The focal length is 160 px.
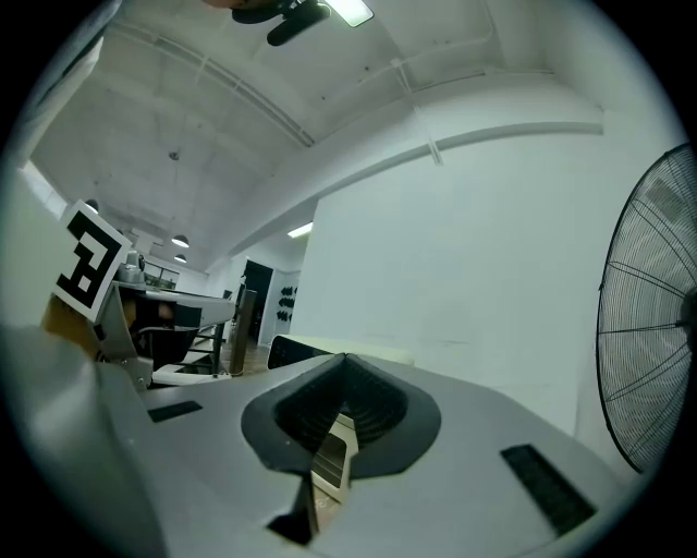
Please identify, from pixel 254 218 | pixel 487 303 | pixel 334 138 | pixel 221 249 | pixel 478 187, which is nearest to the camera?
pixel 487 303

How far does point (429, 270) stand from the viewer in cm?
67.4

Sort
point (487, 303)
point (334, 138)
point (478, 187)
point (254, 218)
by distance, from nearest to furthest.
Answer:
point (487, 303) < point (478, 187) < point (334, 138) < point (254, 218)

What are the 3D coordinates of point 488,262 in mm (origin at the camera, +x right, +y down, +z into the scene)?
(555, -49, 535)

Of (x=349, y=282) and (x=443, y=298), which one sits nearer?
(x=443, y=298)

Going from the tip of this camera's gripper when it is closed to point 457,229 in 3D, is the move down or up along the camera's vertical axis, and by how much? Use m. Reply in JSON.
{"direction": "up", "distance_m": 0.253}

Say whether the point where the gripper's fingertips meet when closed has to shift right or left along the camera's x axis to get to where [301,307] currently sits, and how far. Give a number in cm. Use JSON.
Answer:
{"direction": "left", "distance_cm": 31.2}

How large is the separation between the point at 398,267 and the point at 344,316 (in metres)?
0.38

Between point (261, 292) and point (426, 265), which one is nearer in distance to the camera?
point (426, 265)

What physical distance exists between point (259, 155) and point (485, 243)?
10.810ft

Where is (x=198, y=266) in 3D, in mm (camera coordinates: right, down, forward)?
(-5043, -272, 4453)

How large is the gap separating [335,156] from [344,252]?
1.10 m

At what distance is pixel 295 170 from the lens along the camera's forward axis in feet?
6.30

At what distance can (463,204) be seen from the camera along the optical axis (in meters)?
0.65

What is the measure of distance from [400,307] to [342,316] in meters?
0.32

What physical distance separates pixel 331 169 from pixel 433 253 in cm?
122.3

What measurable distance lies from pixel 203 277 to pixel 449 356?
6.97m

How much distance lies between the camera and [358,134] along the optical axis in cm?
132.3

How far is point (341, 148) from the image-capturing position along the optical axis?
4.596 ft

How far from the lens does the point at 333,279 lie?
3.243 feet

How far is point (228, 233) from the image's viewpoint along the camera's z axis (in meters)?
3.48

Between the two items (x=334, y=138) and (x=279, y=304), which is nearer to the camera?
(x=334, y=138)

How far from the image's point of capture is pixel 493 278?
0.51 meters

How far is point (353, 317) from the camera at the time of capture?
2.736 feet

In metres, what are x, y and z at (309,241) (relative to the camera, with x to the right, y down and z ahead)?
(-0.298, -0.260, 1.259)

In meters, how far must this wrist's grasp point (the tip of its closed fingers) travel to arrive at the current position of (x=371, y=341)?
0.69

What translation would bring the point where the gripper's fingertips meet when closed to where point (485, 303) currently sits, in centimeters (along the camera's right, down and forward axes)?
(52.2, 5.6, 40.3)
